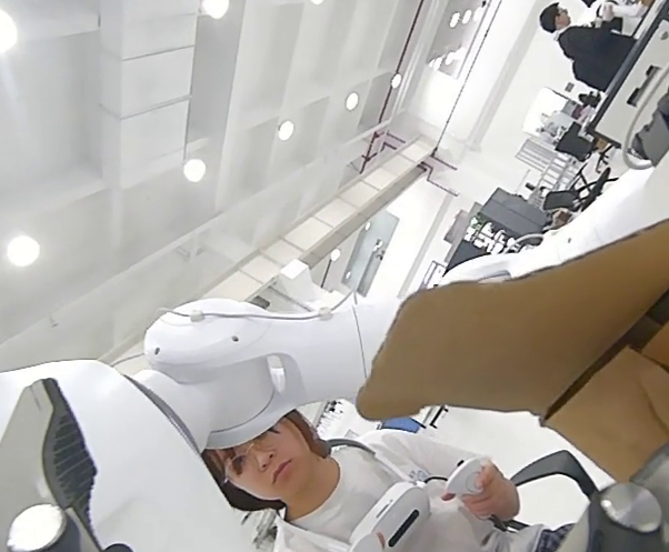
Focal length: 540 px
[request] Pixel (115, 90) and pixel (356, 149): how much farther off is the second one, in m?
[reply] approximately 2.60 meters
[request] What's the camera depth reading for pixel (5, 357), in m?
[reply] approximately 4.46 meters
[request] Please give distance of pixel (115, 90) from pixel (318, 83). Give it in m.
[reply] approximately 2.31 meters
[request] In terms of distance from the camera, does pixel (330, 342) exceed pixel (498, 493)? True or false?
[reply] false
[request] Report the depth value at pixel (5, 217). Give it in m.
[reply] approximately 4.16 meters
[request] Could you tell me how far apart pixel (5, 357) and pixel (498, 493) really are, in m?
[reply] approximately 4.79 meters
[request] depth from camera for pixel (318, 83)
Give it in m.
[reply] approximately 6.06 meters
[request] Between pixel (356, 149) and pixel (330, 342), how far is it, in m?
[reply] approximately 6.78 meters
